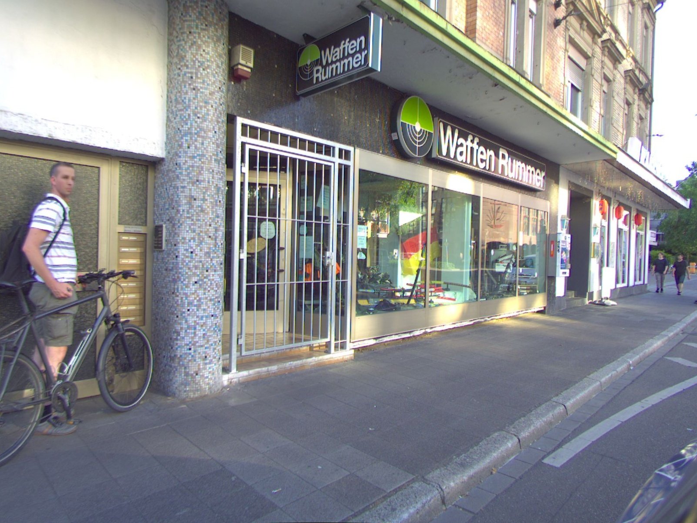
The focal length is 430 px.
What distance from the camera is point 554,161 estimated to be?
35.9ft

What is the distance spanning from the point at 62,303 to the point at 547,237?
1055 centimetres

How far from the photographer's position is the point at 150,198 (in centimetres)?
426

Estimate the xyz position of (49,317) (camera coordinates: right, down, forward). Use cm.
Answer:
(-222, 40, 309)

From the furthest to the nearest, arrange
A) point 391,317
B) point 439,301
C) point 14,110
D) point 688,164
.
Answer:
1. point 688,164
2. point 439,301
3. point 391,317
4. point 14,110

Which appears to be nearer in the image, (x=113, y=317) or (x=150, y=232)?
(x=113, y=317)

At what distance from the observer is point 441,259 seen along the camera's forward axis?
894 cm

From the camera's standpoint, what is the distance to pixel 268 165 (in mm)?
4800

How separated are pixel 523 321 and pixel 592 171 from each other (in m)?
5.83

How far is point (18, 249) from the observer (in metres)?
3.03

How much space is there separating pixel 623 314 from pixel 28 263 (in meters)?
12.1

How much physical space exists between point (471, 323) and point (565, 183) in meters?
5.55

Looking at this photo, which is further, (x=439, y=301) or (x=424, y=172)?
(x=439, y=301)

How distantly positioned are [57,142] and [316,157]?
2656mm

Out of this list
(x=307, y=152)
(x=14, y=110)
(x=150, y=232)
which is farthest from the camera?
(x=307, y=152)

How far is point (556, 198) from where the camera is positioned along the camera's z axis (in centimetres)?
1105

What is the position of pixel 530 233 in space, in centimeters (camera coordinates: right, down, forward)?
(459, -68, 1126)

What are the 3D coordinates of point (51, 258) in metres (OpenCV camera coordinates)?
(-2.23, -0.02, 3.12)

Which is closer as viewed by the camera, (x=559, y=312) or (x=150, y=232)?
(x=150, y=232)

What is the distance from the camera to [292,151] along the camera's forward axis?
16.2ft

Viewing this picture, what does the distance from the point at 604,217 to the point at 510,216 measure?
5236 mm

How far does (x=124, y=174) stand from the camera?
159 inches

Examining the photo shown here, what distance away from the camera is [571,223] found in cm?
1403
